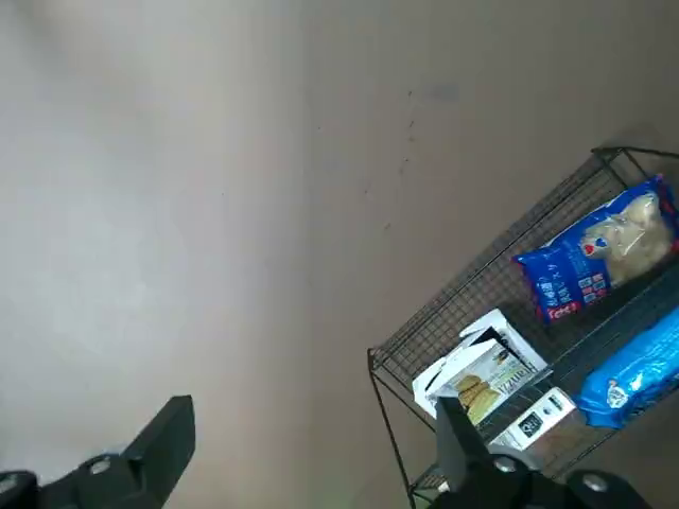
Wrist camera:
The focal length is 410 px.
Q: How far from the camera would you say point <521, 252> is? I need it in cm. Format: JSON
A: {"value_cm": 53.7}
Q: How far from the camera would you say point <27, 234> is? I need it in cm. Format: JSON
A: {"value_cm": 57.1}
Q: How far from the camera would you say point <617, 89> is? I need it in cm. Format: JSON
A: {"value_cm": 49.3}
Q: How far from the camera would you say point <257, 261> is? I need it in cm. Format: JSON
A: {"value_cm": 56.1}
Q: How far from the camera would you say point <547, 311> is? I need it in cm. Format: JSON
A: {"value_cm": 51.9}
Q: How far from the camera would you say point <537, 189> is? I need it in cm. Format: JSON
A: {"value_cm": 52.1}
